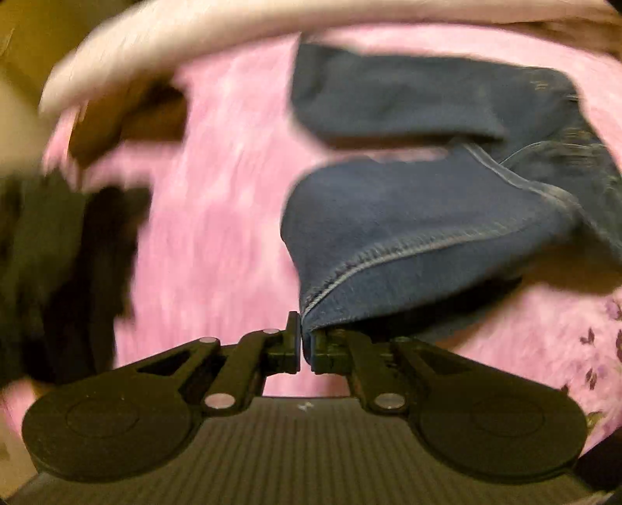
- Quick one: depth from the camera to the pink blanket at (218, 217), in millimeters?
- Maybe 364 mm.
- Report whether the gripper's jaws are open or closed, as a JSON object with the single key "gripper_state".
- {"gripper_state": "closed"}
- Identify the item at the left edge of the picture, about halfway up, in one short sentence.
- It is a crumpled, dark piece of fabric, possibly clothing.
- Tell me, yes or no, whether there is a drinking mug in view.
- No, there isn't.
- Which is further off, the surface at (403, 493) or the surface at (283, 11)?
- The surface at (283, 11), it's more distant.
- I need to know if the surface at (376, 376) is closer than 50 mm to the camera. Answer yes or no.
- No.
